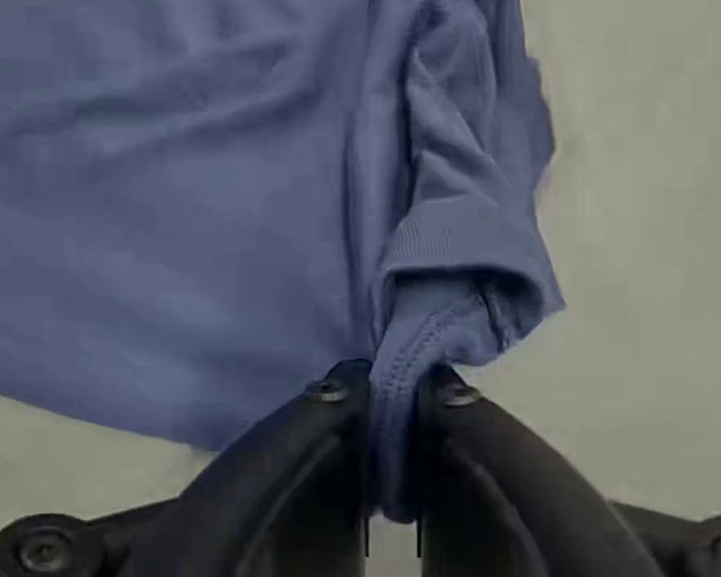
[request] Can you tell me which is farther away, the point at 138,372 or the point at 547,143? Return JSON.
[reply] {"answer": "point at 547,143"}
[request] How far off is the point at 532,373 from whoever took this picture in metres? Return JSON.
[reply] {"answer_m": 0.159}
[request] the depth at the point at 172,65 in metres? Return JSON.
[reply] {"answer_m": 0.173}
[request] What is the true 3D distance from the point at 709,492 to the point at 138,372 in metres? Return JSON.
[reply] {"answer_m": 0.214}
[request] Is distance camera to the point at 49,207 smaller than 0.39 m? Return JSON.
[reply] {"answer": true}
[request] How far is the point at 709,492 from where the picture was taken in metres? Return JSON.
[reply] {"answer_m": 0.142}
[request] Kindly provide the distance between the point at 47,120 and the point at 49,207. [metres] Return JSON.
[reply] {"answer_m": 0.043}
